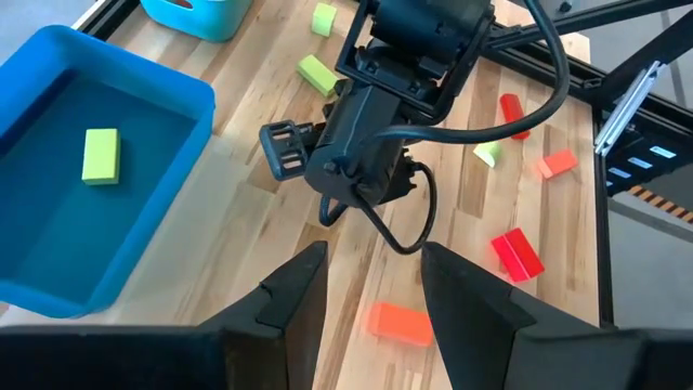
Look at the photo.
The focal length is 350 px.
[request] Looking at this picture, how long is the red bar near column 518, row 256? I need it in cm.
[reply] It comes to about 5.9 centimeters.
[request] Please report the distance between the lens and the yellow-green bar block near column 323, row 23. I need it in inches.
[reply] I'd say 20.5 inches.
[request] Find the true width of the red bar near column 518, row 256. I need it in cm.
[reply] Probably around 3.8 centimeters.
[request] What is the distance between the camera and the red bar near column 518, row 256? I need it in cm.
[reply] I'd say 43.0 centimeters.
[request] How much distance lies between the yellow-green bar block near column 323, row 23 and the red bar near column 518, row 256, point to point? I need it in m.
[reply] Close to 0.423 meters.
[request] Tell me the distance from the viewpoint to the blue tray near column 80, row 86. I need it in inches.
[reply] Around 16.1 inches.
